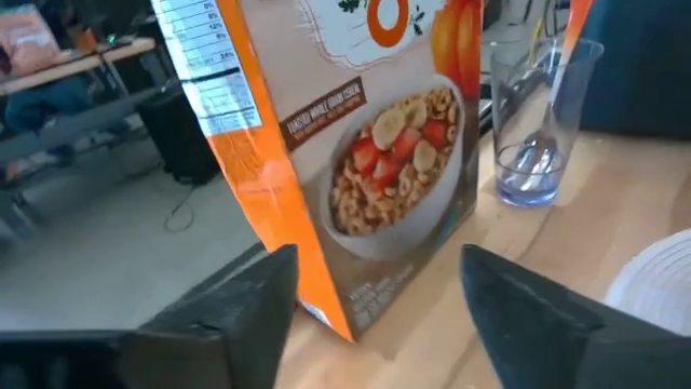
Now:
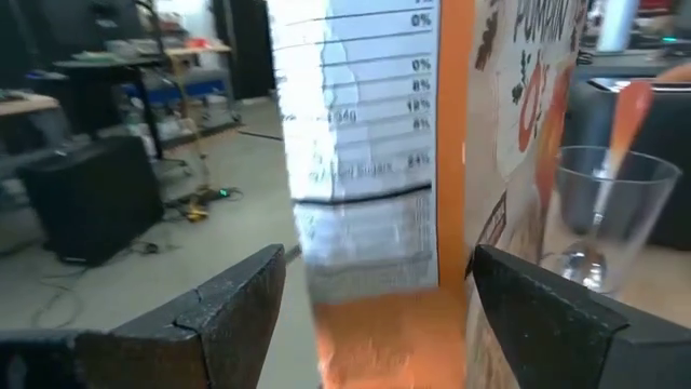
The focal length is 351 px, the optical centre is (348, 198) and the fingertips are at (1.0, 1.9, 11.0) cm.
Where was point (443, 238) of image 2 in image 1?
[256, 98]
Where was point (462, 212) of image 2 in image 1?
[261, 82]
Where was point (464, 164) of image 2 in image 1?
[254, 55]
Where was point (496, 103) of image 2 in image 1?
[309, 14]
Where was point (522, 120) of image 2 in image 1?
[373, 23]
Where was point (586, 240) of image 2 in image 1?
[542, 129]
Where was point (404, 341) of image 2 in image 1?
[258, 160]
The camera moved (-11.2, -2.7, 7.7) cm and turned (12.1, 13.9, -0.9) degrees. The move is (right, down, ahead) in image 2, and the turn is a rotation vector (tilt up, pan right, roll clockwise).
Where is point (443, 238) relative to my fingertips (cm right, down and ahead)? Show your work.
In image 1: (256, 98)
Lens distortion: small
Corrected for the turn = (256, 98) rotated by (-12.1, -13.9, 0.9) degrees = (164, 167)
Disparity in x = 164 - 443 = -279 px
Pixels from centre = 164 - 348 = -184 px
Depth = (focal length × move right - pixels from centre × move ahead) / disparity = (351 × (-11.2) - (-184) × 7.7) / (-279) = (-3931.2 - (-1416.8)) / (-279) = -2514.4 / (-279) = 9.0 cm
Right of the camera = (x - centre x) × depth / focal length = (443 - 348) × 9.0 / 351 = 2.4 cm
Down from the camera = (y - centre y) × depth / focal length = (238 - 198) × 9.0 / 351 = 1.0 cm
Offset = (right, down, depth) - fingertips = (2.4, 1.0, 9.0) - (1.0, 1.9, 11.0) = (1.4, -0.9, -2.0) cm
Would closing now pinch that exact spot? maybe
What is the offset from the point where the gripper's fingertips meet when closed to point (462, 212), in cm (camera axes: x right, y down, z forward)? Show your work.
In image 1: (261, 82)
Lens distortion: small
Corrected for the turn = (261, 82) rotated by (-12.1, -13.9, 0.9) degrees = (171, 151)
Disparity in x = 171 - 462 = -291 px
Pixels from centre = 171 - 348 = -177 px
Depth = (focal length × move right - pixels from centre × move ahead) / disparity = (351 × (-11.2) - (-177) × 7.7) / (-291) = (-3931.2 - (-1362.9)) / (-291) = -2568.3 / (-291) = 8.8 cm
Right of the camera = (x - centre x) × depth / focal length = (462 - 348) × 8.8 / 351 = 2.9 cm
Down from the camera = (y - centre y) × depth / focal length = (212 - 198) × 8.8 / 351 = 0.4 cm
Offset = (right, down, depth) - fingertips = (2.9, 0.4, 8.8) - (1.0, 1.9, 11.0) = (1.9, -1.5, -2.2) cm
Would closing now pinch that exact spot? no
